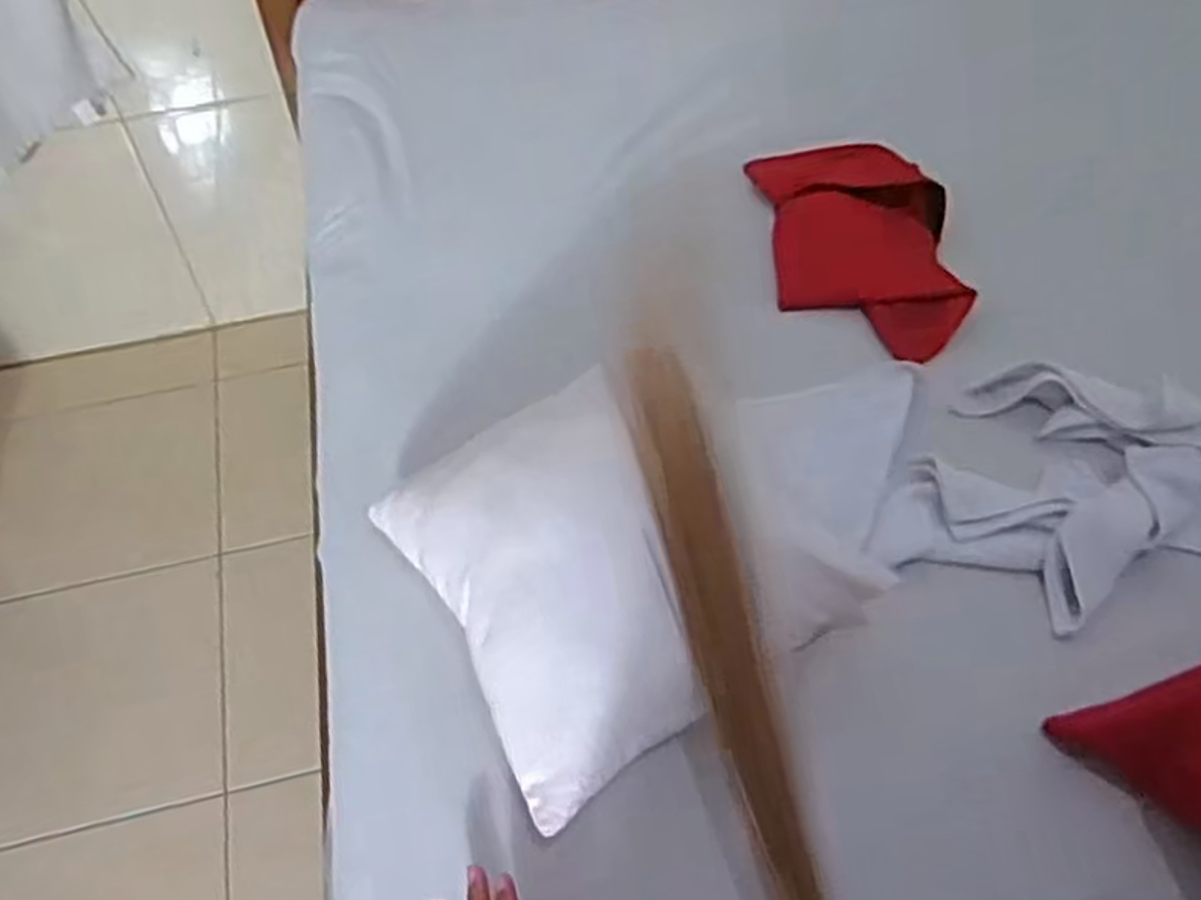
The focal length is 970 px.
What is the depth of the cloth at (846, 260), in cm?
95.2
